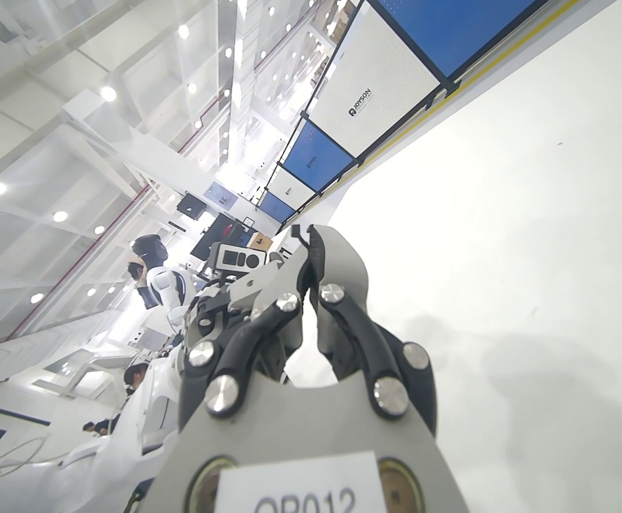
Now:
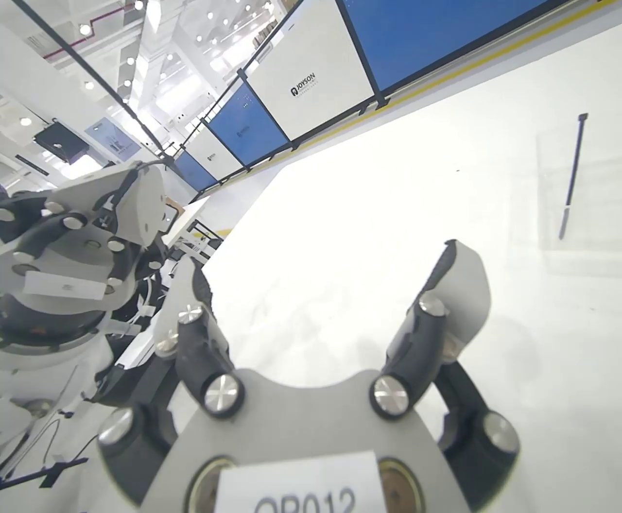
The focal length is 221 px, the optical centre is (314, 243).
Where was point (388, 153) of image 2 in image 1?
[458, 144]
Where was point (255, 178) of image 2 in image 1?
[327, 200]
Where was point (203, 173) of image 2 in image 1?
[284, 206]
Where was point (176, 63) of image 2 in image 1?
[255, 124]
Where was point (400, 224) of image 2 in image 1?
[483, 220]
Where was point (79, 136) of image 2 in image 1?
[200, 199]
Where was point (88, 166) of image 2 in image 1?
[207, 219]
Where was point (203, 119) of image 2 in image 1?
[278, 162]
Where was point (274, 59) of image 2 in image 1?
[330, 91]
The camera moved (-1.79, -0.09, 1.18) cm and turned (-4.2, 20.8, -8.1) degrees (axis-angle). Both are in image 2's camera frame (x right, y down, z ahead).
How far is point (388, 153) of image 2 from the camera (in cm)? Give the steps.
Match in image 1: (458, 144)
Lens distortion: small
With the camera's turn undone = (458, 144) rotated by (4.2, -20.8, 8.1) degrees = (376, 155)
Shift in x = 376 - 388 = -12 px
Pixels from centre = 376 - 314 = 62 px
Depth = (focal length * move right - pixels from centre * move ahead) / shift = (221 * (-1.79) - 62 * 1.18) / (-12) = (-395.59 - 73.16) / (-12) = -468.75 / (-12) = 39.1 cm
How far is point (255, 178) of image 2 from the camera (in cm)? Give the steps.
Match in image 1: (327, 200)
Lens distortion: small
With the camera's turn undone = (327, 200) rotated by (4.2, -20.8, 8.1) degrees = (252, 177)
Shift in x = 252 - 255 = -3 px, too small to triangulate
Depth ~ 330.6 cm
